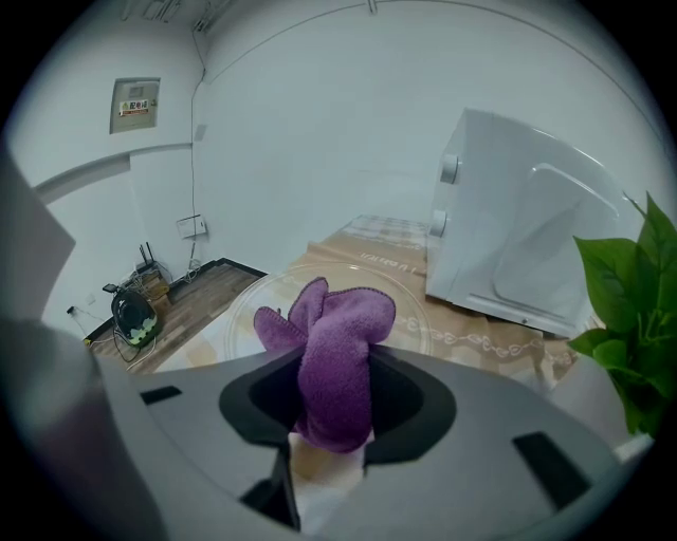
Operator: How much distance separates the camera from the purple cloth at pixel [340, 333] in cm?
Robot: 8.8 centimeters
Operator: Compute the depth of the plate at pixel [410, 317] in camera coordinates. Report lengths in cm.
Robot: 19.7 centimeters
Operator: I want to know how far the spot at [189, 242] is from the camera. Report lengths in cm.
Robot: 138.6 centimeters
